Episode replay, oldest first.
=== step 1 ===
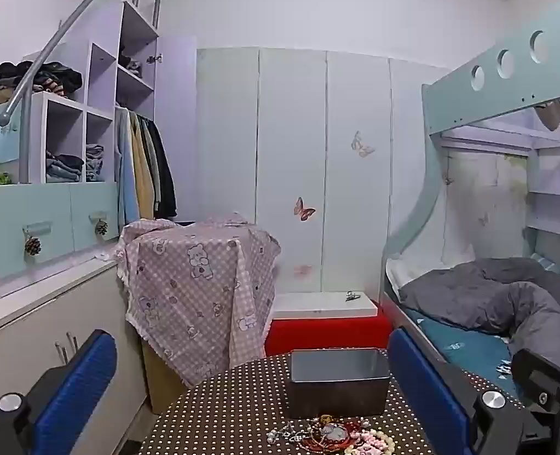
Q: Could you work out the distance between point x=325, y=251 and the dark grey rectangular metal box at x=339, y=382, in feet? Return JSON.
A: {"result_ft": 5.1}
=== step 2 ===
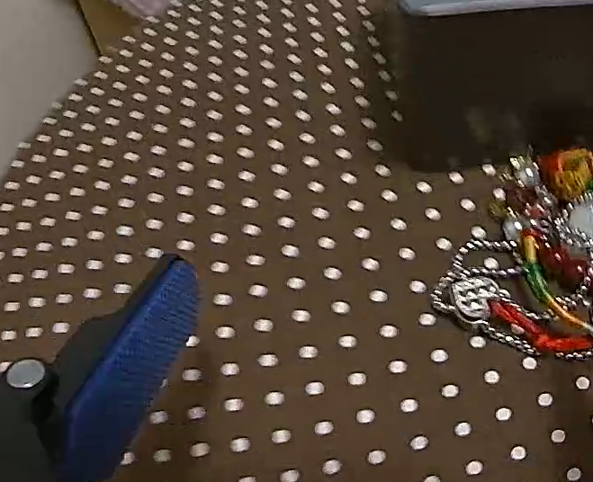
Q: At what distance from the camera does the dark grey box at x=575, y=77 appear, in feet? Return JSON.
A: {"result_ft": 0.5}
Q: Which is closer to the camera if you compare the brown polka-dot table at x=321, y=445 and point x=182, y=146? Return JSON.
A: {"result": "brown polka-dot table at x=321, y=445"}
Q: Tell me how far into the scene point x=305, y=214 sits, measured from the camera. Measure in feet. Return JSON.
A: {"result_ft": 0.6}
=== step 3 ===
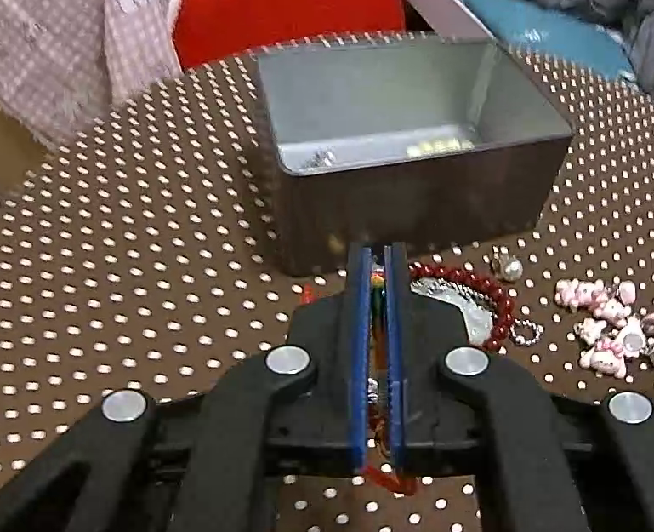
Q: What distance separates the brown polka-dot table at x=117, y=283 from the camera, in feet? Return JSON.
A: {"result_ft": 0.8}
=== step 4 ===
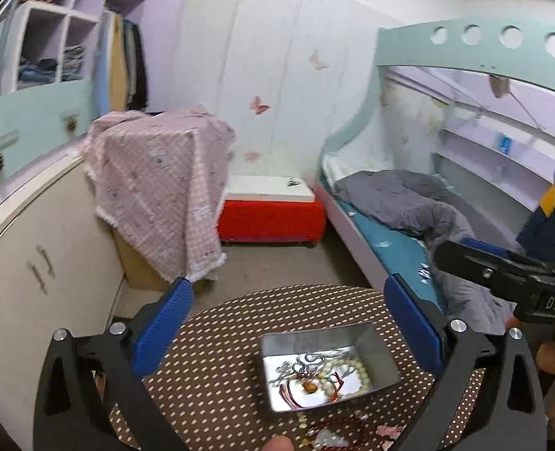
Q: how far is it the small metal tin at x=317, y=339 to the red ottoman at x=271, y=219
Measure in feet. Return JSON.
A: {"result_ft": 4.0}
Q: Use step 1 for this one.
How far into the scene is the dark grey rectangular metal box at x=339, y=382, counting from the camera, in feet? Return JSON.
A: {"result_ft": 1.4}
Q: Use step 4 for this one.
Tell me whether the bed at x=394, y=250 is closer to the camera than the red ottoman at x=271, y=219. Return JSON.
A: {"result": true}
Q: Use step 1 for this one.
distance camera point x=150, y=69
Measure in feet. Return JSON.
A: {"result_ft": 5.6}
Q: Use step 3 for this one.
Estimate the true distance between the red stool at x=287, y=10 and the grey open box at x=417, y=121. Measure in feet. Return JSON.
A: {"result_ft": 3.9}
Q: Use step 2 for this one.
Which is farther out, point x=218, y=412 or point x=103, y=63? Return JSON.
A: {"result": "point x=103, y=63"}
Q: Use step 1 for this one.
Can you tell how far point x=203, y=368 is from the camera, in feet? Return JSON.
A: {"result_ft": 4.0}
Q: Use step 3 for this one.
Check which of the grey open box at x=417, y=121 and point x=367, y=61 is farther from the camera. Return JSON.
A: {"result": "grey open box at x=417, y=121"}
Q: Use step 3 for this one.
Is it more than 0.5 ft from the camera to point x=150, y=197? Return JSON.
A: {"result": true}
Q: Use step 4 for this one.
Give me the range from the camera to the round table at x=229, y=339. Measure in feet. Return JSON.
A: {"result_ft": 1.0}
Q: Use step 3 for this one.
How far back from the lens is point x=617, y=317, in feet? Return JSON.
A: {"result_ft": 0.8}
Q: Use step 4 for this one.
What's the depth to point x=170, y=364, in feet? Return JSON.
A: {"result_ft": 0.8}
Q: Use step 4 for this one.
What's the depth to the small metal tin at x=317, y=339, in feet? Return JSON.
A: {"result_ft": 0.9}
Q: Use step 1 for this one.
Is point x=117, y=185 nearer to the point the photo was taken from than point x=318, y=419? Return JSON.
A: {"result": false}
